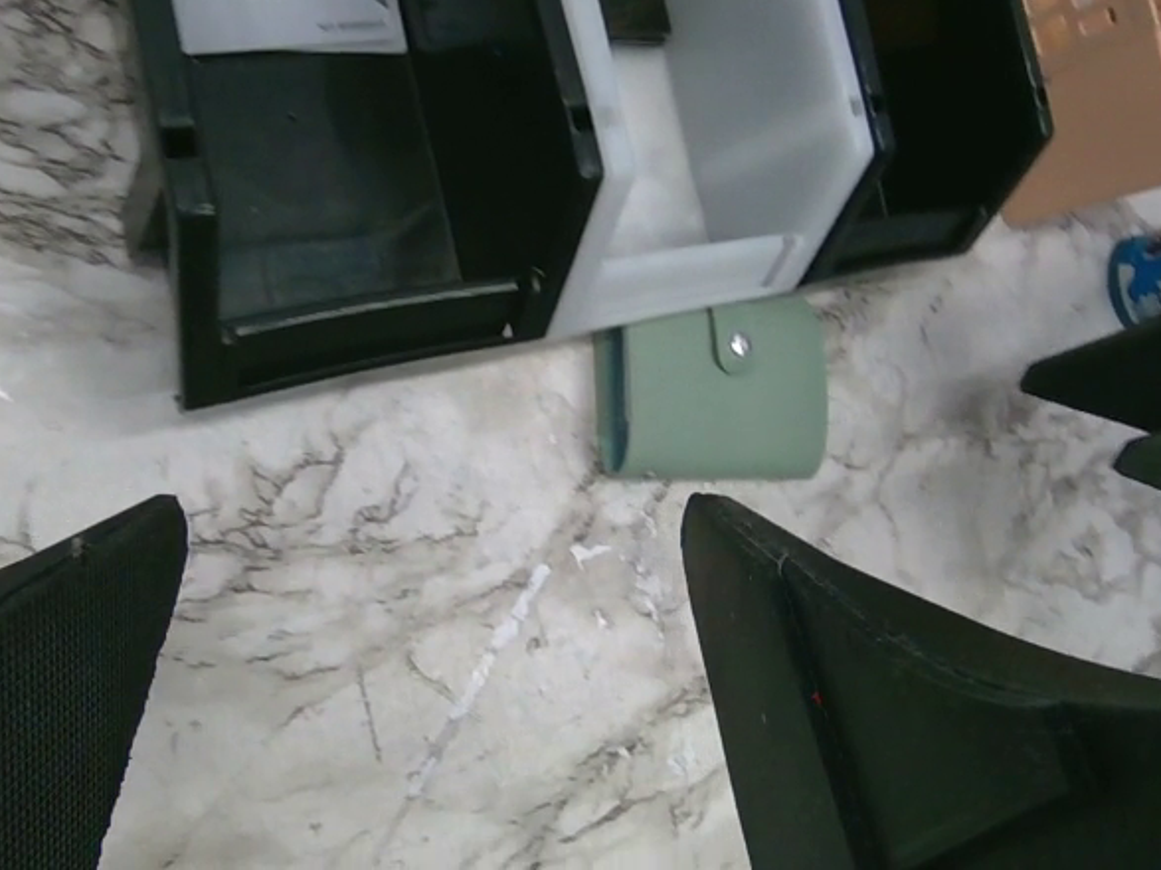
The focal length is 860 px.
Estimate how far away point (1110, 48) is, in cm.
40.3
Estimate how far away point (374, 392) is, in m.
0.290
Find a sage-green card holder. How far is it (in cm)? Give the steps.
Position in the image: (714, 374)
Opposite edges: (708, 310), (715, 478)
Size in the image = sqrt((715 - 708)^2 + (478 - 310)^2) = 168 px
Real size ≈ 6.6 cm
Depth = focal length * real size / size in the image = 860 * 6.6 / 168 = 33.8 cm
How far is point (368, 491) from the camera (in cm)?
28.5
